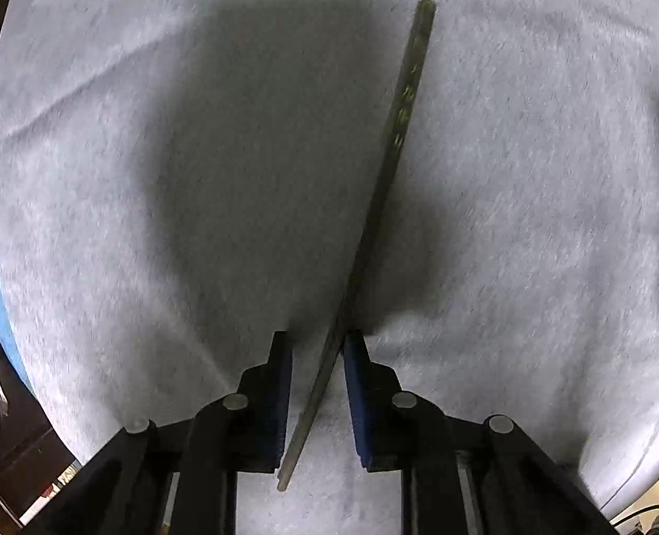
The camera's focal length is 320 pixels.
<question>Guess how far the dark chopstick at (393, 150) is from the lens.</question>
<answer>8.5cm</answer>
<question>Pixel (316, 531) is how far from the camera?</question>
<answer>12.9cm</answer>
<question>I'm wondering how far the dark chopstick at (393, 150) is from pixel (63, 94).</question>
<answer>13.7cm</answer>
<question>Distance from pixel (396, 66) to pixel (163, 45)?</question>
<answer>7.9cm</answer>
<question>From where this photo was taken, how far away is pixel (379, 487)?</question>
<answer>11.6cm</answer>
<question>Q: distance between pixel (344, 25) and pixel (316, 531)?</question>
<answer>22.0cm</answer>
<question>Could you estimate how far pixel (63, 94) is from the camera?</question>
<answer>8.6cm</answer>
